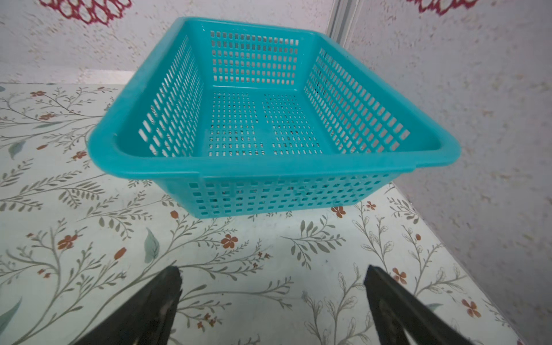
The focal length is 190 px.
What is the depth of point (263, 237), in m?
0.194
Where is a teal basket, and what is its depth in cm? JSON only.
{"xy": [250, 116], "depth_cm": 33.6}
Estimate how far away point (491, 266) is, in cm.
21.5
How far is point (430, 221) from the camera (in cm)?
28.4
